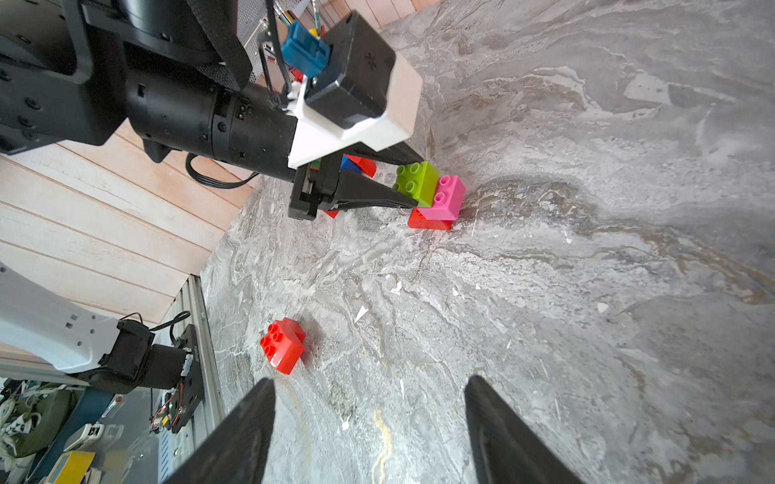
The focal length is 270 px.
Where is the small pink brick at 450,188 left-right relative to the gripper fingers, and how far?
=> About 6.4 centimeters to the right, I think.
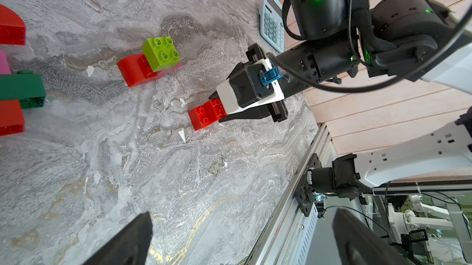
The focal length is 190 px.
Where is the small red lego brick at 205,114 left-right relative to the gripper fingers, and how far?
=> About 5.7 centimeters to the left, I think.
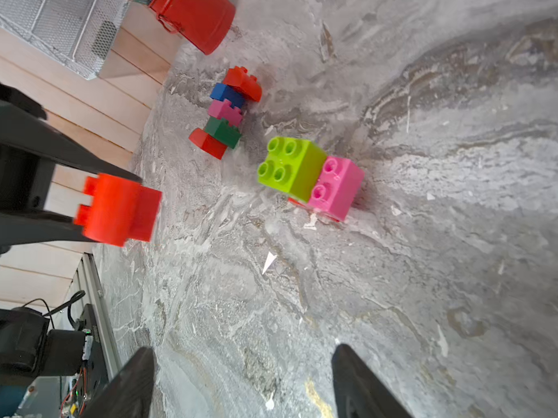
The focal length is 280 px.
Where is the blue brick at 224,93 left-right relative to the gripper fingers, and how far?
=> About 2.9 centimeters to the left, I think.
